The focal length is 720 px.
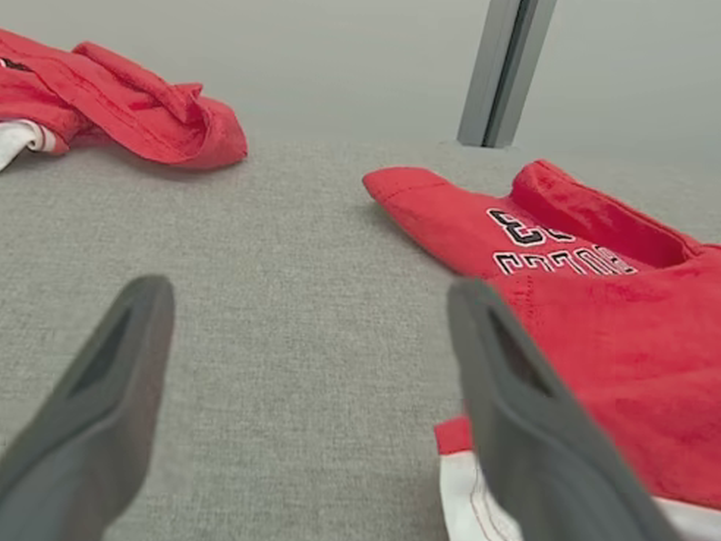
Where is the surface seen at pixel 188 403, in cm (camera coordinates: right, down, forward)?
(-5.9, 4.6, 24.6)

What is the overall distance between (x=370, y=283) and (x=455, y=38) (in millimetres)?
479

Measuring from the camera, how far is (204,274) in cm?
30.7

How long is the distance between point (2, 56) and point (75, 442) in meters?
0.41

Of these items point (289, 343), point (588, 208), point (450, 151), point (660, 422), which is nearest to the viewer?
point (660, 422)

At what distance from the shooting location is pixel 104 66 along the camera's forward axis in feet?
1.54

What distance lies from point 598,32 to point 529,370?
72.3 centimetres

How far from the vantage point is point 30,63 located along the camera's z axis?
39.7cm

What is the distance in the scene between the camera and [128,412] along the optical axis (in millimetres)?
80

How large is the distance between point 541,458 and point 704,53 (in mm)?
782

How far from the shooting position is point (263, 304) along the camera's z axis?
11.60 inches

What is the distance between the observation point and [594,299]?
0.28m

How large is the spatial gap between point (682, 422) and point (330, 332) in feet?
0.43

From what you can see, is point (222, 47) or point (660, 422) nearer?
point (660, 422)

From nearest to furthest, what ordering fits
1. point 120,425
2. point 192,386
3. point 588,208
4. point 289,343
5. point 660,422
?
point 120,425, point 660,422, point 192,386, point 289,343, point 588,208

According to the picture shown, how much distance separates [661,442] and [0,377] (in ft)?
0.71

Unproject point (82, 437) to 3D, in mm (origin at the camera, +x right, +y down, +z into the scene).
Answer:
(-29, 18, 75)

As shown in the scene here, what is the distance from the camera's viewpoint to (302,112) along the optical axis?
2.472 feet

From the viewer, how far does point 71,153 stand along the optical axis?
39.7cm

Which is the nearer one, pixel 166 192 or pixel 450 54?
pixel 166 192

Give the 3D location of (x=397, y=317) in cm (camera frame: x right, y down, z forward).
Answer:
(1.5, 1.9, 29.9)

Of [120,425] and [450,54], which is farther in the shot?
[450,54]

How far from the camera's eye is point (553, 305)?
0.29m
